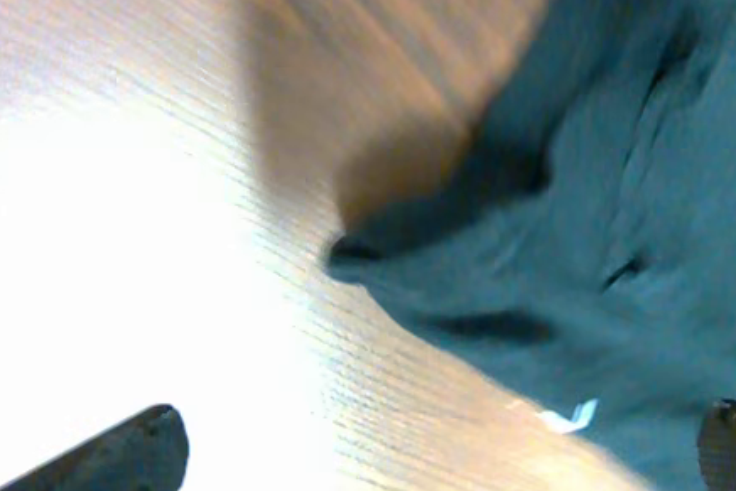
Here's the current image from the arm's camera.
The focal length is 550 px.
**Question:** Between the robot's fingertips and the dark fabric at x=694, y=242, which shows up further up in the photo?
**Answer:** the dark fabric at x=694, y=242

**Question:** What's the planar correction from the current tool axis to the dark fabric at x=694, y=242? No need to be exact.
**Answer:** right: 12 centimeters, then down: 4 centimeters

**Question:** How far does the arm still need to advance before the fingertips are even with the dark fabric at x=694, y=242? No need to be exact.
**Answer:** 15 centimeters

